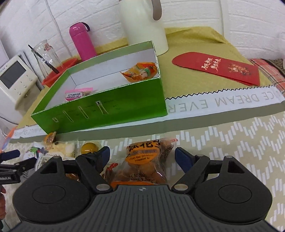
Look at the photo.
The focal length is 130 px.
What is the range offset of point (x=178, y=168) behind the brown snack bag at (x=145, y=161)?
Around 35 millimeters deeper.
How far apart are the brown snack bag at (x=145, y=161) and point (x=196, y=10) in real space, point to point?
Straight line: 532 millimeters.
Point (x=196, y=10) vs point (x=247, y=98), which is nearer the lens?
Point (x=247, y=98), it seems.
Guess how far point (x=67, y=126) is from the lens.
Roughly 230 millimeters.
